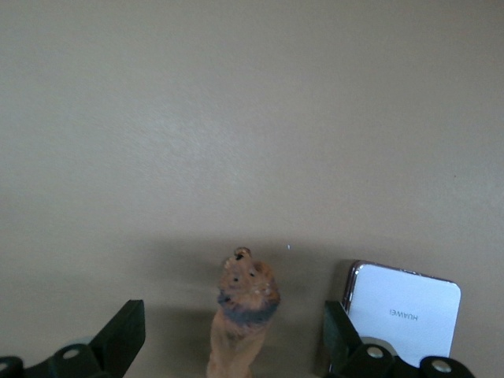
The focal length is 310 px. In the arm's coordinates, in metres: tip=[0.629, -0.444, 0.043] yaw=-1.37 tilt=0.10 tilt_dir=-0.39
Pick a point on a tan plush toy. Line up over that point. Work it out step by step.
Tan plush toy: at (249, 297)
Going straight down, the gripper lands at: (235, 307)
Error right in the picture ≈ 0.008 m
Error up in the picture ≈ 0.008 m
Picture right, in the arm's axes = (cos(yaw), sin(yaw)) = (cos(-1.37), sin(-1.37)) = (0.199, -0.980)
Picture up, in the arm's axes = (-sin(yaw), cos(yaw)) = (0.980, 0.199)
Move = error right · picture right + error up · picture up = 0.008 · (0.199, -0.980) + 0.008 · (0.980, 0.199) = (0.009, -0.006) m
New position = tip + move = (0.629, -0.444) + (0.009, -0.006) = (0.638, -0.450) m
Distance to move = √(0.009² + (-0.006)²) = 0.011 m
Lined up to begin with (within 0.02 m)? 0.011 < 0.02, so yes
